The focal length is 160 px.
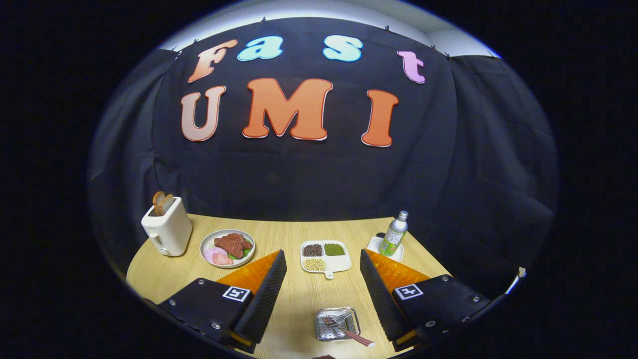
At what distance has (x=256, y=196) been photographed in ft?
2.317

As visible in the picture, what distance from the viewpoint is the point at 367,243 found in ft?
1.790

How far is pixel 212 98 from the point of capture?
0.499 m

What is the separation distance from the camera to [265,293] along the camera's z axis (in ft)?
0.246

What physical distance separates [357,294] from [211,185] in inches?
31.36

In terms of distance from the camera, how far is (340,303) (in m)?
0.297

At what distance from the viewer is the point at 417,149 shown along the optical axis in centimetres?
67.4

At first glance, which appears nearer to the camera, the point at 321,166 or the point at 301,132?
the point at 301,132

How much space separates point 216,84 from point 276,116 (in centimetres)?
38.7

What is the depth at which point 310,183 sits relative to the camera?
70.2 centimetres

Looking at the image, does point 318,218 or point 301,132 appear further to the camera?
point 318,218

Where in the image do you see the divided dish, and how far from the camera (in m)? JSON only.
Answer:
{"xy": [325, 259], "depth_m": 0.449}

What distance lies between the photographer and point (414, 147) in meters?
0.669

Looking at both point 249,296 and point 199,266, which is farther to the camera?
point 199,266

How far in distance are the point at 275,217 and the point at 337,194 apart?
0.323m

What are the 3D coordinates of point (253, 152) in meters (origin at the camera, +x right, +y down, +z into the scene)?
(-0.288, -0.160, 0.628)

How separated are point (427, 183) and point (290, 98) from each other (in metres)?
0.815

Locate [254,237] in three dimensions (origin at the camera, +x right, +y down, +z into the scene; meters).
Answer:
(-0.256, 0.219, 0.550)
